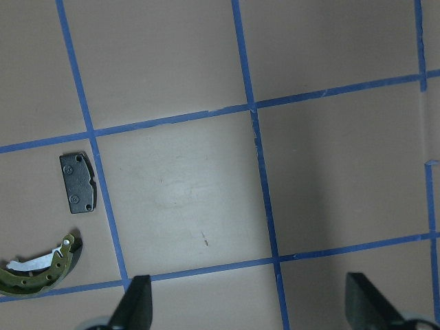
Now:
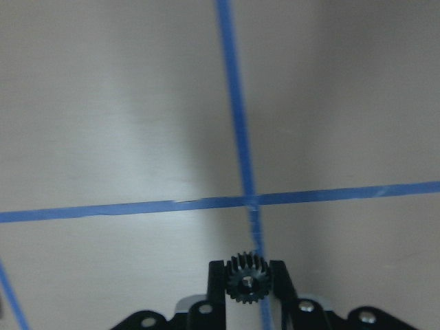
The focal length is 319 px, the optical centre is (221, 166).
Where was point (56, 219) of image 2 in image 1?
[139, 129]
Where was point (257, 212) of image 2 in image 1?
[256, 113]
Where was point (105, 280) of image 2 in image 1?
[168, 169]
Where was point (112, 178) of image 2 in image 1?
[173, 99]
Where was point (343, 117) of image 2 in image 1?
[296, 51]
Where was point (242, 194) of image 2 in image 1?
[247, 102]
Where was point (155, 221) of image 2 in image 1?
[198, 125]
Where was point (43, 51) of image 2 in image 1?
[138, 30]
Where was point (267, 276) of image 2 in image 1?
on the gripper
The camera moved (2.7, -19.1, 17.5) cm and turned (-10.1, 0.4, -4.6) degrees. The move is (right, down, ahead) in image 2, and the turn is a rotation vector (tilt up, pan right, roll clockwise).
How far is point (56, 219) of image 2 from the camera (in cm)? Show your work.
In image 1: (139, 129)
Lens distortion: small
Without the rotation = (139, 129) rotated by (10.1, -0.4, 4.6) degrees = (139, 63)
Shift in y = 63 - 219 = -156 px
Pixels from centre = 63 - 166 = -103 px
Depth = (focal length · move down - pixels from centre · move ahead) / shift = (319 · (-19.1) - (-103) · 17.5) / (-156) = (-6092.9 - (-1802.5)) / (-156) = -4290.4 / (-156) = 27.5 cm
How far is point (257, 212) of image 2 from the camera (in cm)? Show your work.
In image 1: (256, 113)
Lens distortion: small
Without the rotation = (256, 113) rotated by (10.1, -0.4, 4.6) degrees = (262, 56)
Shift in y = 56 - 212 = -156 px
Pixels from centre = 56 - 166 = -110 px
Depth = (focal length · move down - pixels from centre · move ahead) / shift = (319 · (-19.1) - (-110) · 17.5) / (-156) = (-6092.9 - (-1925)) / (-156) = -4167.9 / (-156) = 26.7 cm
